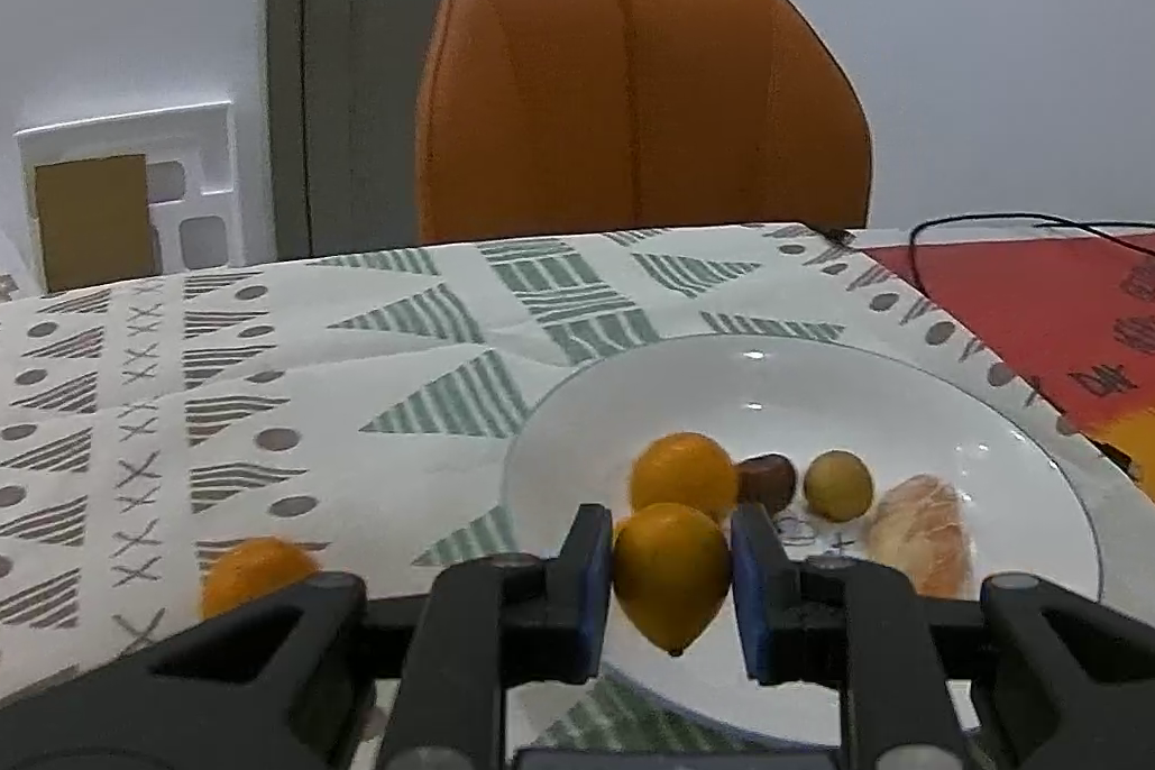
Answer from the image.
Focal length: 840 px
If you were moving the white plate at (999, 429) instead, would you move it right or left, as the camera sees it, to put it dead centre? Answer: left
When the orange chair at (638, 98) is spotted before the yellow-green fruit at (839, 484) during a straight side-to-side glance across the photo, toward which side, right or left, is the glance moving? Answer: right
